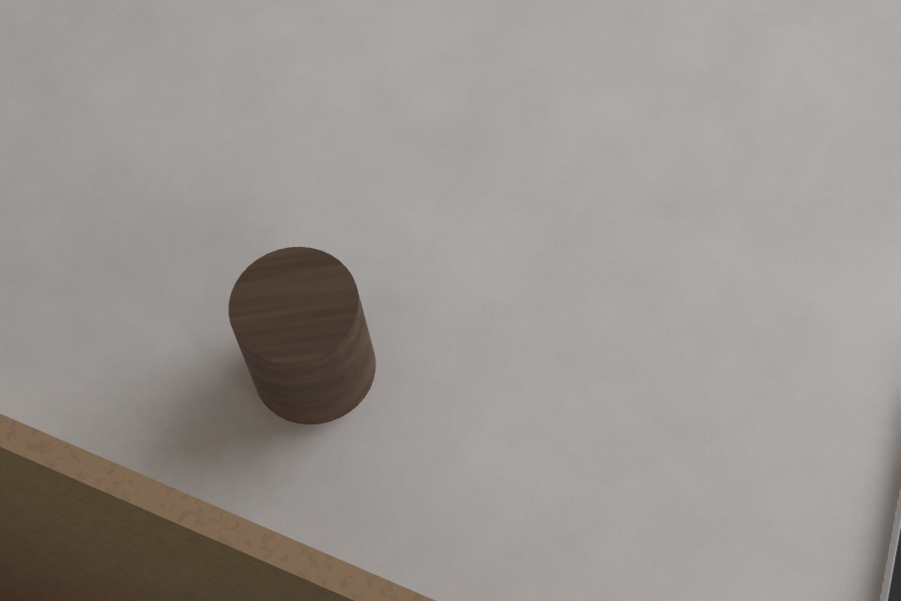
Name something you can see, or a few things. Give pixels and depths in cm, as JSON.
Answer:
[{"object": "cylinder", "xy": [303, 334], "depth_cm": 61.4}]

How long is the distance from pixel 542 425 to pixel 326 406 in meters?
0.067

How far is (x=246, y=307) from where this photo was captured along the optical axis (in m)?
0.620

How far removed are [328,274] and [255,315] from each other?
0.082 feet

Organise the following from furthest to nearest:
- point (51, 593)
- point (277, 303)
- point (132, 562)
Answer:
1. point (277, 303)
2. point (51, 593)
3. point (132, 562)

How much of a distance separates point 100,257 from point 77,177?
3.3 cm

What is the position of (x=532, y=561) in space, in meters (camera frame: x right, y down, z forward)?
(0.025, 0.078, 0.622)

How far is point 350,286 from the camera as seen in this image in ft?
2.035

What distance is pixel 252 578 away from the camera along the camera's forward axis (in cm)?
46.4

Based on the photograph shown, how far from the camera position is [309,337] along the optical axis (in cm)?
61.3

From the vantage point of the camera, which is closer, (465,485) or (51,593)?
(51,593)

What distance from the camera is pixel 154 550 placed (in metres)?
0.483

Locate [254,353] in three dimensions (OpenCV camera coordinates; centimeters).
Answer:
(-5.8, 1.6, 61.3)

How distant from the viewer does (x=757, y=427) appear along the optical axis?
0.635 meters

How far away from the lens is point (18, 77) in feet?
2.364

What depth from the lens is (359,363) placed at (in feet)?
2.081

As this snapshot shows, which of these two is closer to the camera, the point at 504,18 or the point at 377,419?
the point at 377,419

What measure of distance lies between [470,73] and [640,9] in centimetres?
6.3
